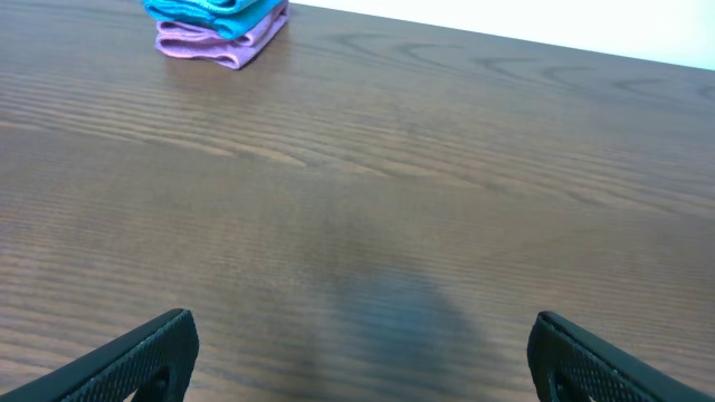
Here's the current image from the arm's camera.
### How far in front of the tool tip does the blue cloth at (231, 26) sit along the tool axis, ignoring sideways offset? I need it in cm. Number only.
34.6

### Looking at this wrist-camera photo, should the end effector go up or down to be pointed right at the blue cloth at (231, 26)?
up

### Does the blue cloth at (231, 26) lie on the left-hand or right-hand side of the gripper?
left

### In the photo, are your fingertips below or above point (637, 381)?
above

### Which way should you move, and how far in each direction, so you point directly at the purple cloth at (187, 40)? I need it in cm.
18.6 left, then 5.7 up

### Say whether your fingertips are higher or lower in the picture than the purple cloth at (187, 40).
lower

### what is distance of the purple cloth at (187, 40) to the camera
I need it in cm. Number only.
38.4

